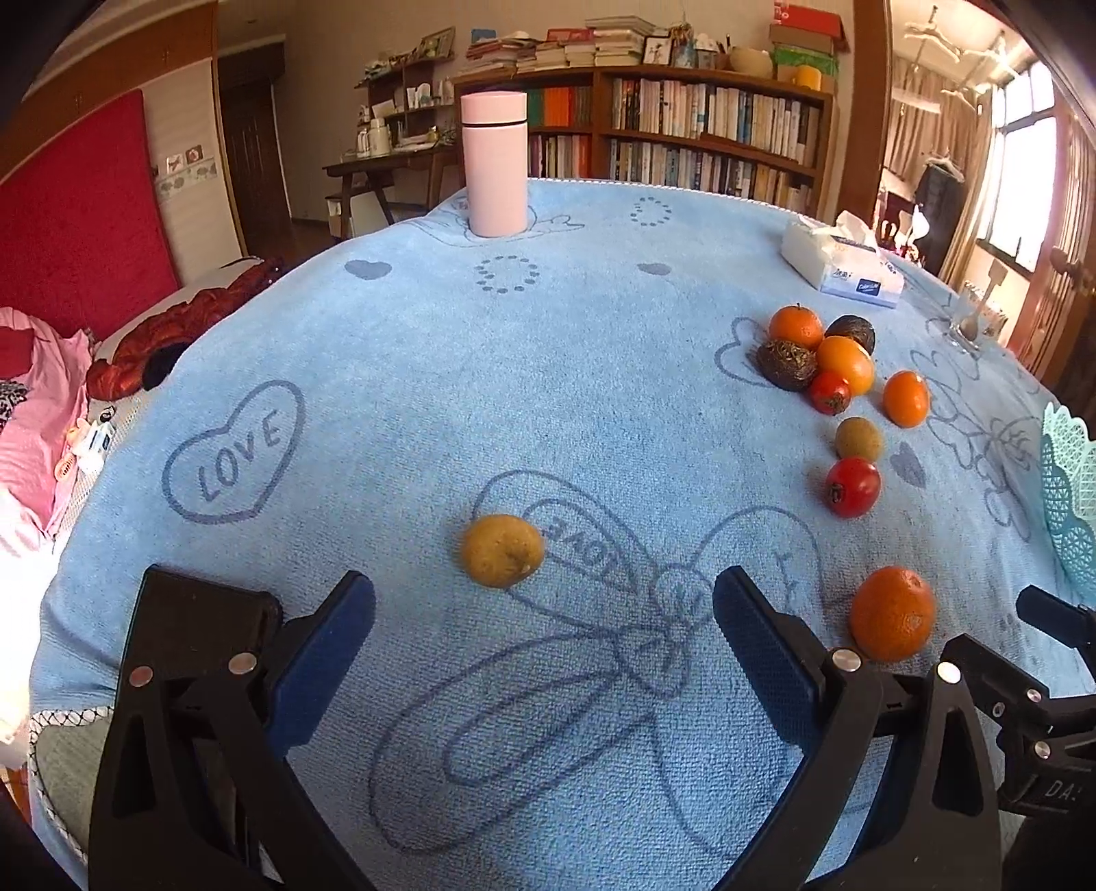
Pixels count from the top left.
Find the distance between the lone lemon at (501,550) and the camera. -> ~130mm
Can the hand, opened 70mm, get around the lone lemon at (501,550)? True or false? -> true
